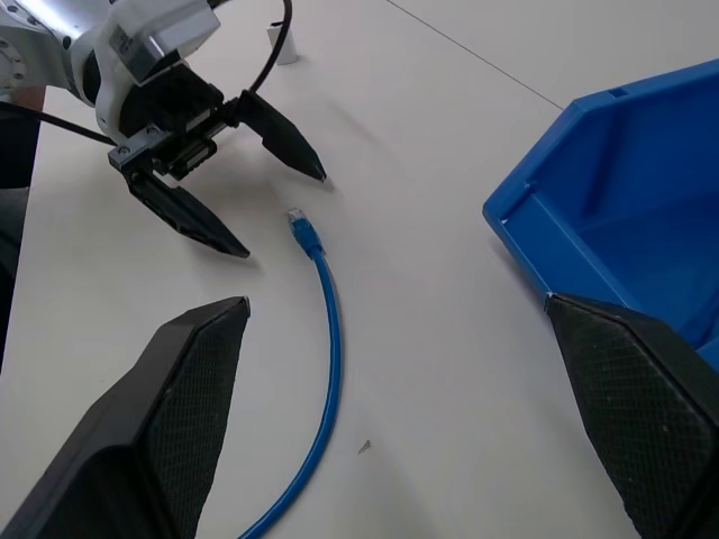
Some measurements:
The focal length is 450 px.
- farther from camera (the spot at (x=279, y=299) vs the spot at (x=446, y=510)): the spot at (x=279, y=299)
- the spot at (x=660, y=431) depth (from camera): 0.065 meters
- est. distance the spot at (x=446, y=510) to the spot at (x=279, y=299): 0.132 meters
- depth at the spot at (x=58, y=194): 0.335 meters
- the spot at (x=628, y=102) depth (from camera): 0.178 meters
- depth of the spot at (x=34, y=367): 0.240 meters
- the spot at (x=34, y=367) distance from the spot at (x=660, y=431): 0.283 meters
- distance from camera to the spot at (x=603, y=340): 0.079 meters
